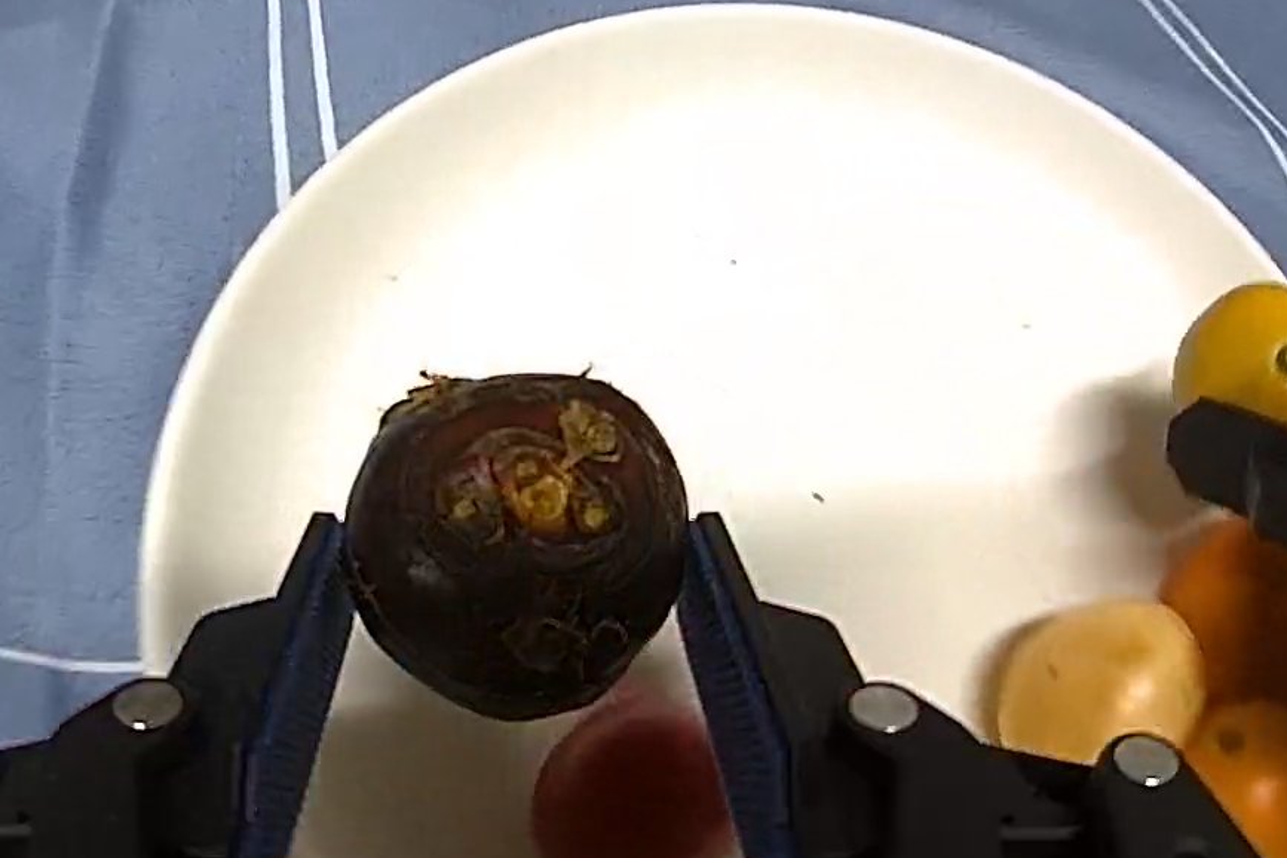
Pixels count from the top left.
> If you subtract the horizontal image position of the pale yellow fruit at (1096, 682) from that of the dark purple mangosteen, measured from the left edge, is the result positive?
no
> If I'm looking into the lens and want the pale yellow fruit at (1096, 682) moved next to the dark purple mangosteen, do I move it to my right or left?
right
